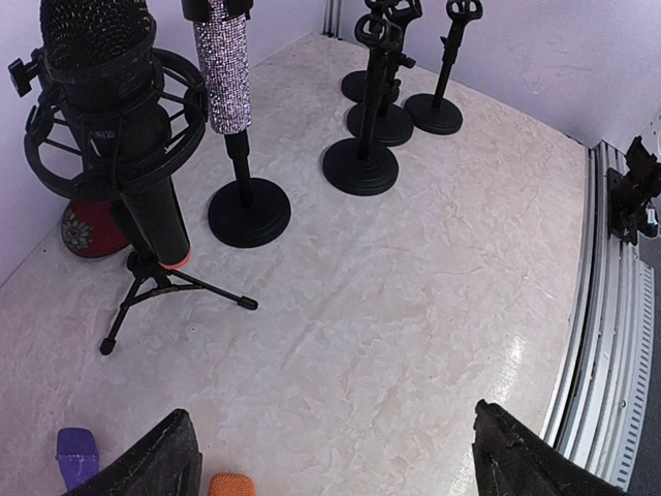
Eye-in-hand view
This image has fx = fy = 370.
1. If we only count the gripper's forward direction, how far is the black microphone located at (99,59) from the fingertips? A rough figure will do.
Around 0.06 m
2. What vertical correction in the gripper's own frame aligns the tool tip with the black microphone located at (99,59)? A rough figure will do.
Up: 0.10 m
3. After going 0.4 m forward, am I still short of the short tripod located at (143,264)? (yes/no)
No
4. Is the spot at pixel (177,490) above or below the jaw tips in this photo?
Below
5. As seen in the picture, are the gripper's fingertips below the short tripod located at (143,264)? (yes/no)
Yes
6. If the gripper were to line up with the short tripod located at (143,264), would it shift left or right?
Left
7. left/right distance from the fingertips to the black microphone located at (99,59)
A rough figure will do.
Left: 0.09 m
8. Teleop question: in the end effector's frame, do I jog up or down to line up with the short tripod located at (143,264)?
Down
